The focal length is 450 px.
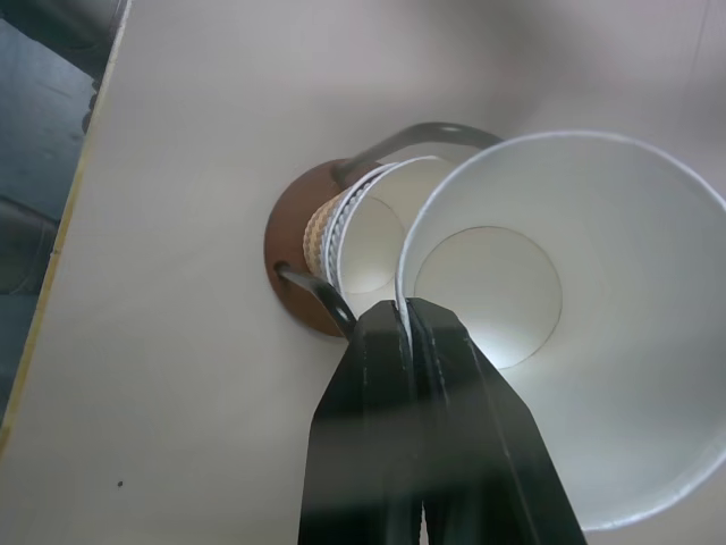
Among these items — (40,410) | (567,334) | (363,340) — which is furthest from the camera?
(40,410)

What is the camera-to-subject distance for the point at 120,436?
9.72 inches

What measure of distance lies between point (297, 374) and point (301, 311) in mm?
39

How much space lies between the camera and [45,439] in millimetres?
236

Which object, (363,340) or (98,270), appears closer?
(363,340)

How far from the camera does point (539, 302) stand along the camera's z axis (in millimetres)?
156

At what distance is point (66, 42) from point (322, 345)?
314 millimetres

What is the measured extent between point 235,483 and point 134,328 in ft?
0.36

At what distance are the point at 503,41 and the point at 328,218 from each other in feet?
0.68

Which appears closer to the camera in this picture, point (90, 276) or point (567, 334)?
point (567, 334)

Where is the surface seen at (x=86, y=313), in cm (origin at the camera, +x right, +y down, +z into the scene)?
(-14.6, 2.2, 23.9)

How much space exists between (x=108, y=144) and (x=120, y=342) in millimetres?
108

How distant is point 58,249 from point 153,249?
0.154 feet

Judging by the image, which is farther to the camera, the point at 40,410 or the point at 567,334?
the point at 40,410

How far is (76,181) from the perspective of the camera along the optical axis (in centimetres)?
23.6

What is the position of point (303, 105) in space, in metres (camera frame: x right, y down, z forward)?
(-0.033, -0.102, 0.273)

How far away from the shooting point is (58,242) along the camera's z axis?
0.771ft

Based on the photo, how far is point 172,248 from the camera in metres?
0.25

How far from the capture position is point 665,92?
1.219ft

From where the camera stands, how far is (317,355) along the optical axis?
0.28 meters

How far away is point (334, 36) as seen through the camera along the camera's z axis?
0.912ft

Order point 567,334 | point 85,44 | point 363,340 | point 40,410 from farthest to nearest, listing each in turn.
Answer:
point 85,44 → point 40,410 → point 567,334 → point 363,340

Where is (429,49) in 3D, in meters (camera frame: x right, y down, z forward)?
(0.048, -0.150, 0.299)
